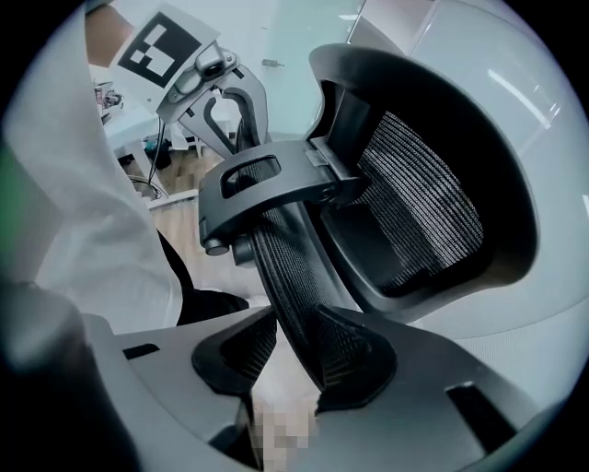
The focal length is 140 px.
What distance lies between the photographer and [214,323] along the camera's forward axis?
6.4 cm

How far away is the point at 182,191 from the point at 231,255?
76.6cm

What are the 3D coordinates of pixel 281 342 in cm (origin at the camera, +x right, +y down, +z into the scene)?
(-9.3, 68.8, 74.1)

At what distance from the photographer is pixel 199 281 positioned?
0.755 metres

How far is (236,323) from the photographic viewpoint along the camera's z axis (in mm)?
69

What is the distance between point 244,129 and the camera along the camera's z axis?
0.162m

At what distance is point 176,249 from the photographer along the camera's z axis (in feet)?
2.564

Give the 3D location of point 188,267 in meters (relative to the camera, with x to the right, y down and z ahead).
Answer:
(-0.706, 0.225, 0.763)

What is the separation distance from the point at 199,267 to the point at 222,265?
0.156 meters

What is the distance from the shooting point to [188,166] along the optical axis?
113.0 centimetres

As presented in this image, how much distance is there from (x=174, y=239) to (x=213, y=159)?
96.3 centimetres

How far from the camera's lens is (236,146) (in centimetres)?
16.7

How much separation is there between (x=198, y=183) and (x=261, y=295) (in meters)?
1.108

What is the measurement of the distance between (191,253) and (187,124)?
0.951 meters

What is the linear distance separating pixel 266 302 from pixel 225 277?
0.308m

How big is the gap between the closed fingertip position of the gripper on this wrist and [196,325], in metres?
0.068

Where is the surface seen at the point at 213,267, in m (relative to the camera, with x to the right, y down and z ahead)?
(-0.541, 0.227, 0.825)

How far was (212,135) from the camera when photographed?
13.6 centimetres

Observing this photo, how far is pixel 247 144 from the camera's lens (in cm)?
16.4
